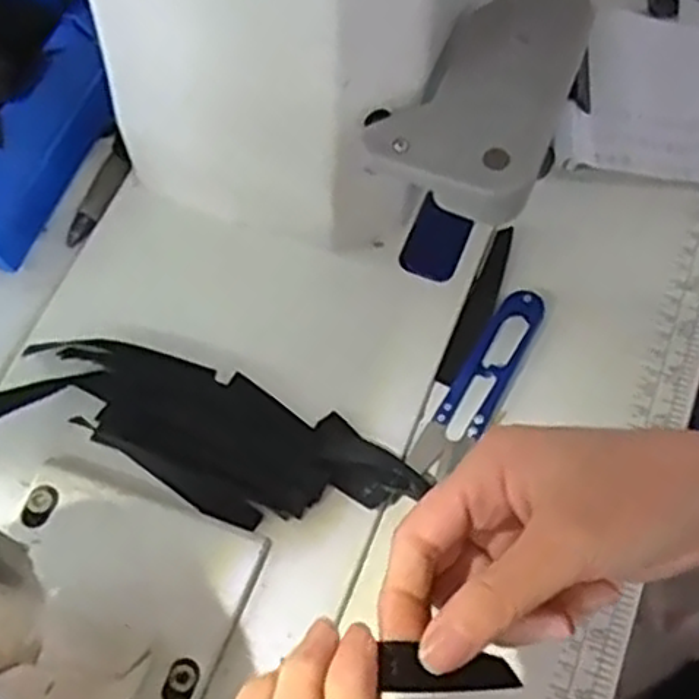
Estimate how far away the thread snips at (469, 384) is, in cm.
41.7
